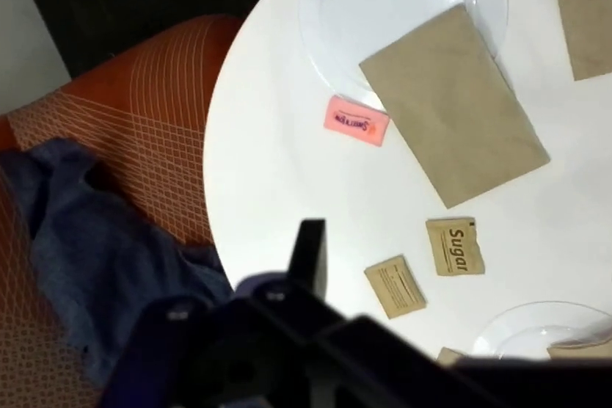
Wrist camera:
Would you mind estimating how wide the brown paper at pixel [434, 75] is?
around 103 millimetres
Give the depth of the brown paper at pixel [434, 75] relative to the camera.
around 474 millimetres
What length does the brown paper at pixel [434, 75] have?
around 161 millimetres
